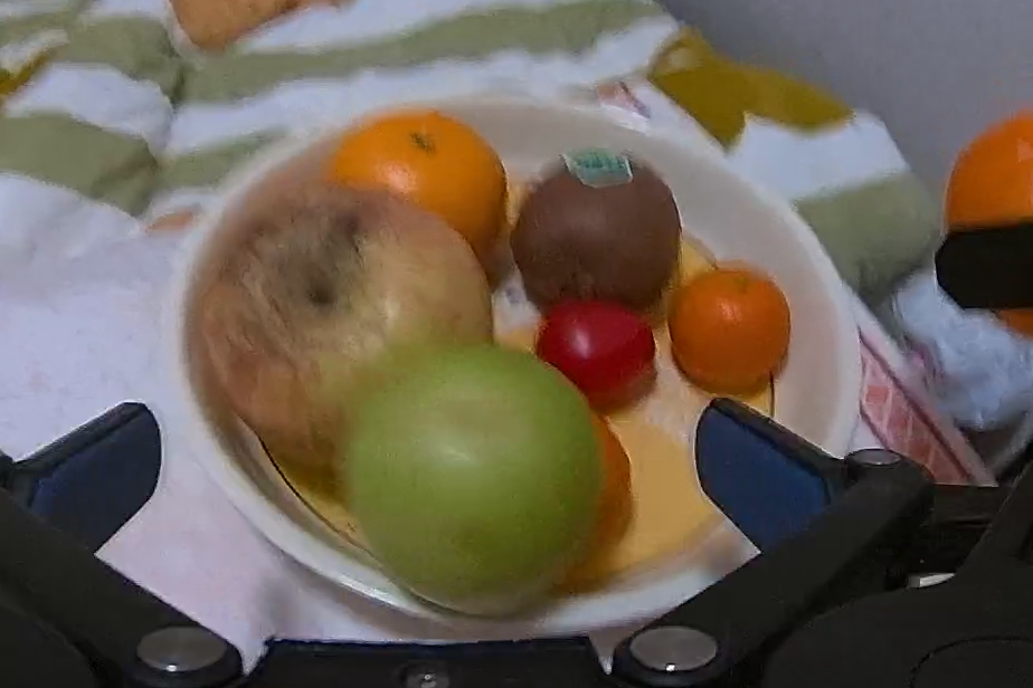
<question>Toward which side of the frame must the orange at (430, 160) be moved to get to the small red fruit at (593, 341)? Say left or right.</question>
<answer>right</answer>
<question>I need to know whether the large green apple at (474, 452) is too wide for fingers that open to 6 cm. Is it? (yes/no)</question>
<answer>no</answer>
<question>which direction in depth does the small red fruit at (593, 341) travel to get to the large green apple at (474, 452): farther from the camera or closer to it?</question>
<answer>closer</answer>
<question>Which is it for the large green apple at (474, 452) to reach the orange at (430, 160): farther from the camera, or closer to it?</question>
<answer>farther</answer>
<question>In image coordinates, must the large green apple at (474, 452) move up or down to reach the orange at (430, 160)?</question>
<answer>up</answer>
